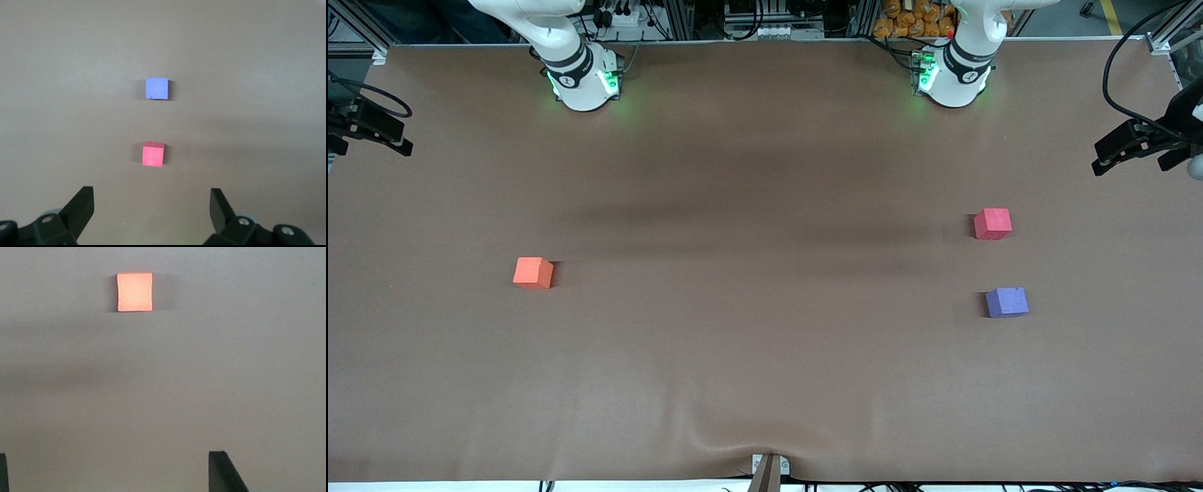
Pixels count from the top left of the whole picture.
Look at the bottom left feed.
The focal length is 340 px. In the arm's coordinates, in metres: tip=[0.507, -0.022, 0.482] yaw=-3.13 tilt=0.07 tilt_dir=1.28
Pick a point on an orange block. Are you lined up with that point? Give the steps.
Orange block: at (134, 291)
Where the gripper would land: (128, 316)
Offset right in the image ≈ 0.013 m
Offset up in the image ≈ 0.050 m
Image right, in the arm's axes = (cos(yaw), sin(yaw)) = (cos(-3.13), sin(-3.13)) = (-1.000, -0.012)
Image up, in the arm's axes = (-sin(yaw), cos(yaw)) = (0.012, -1.000)
Move = offset right × image right + offset up × image up = 0.013 × (-1.000, -0.012) + 0.050 × (0.012, -1.000) = (-0.012, -0.050) m
Goal = tip + move = (0.507, -0.022) + (-0.012, -0.050) = (0.495, -0.072) m
Distance to move = √((-0.012)² + (-0.050)²) = 0.051 m
Lined up (within 0.02 m)? 0.051 ≥ 0.02, so no
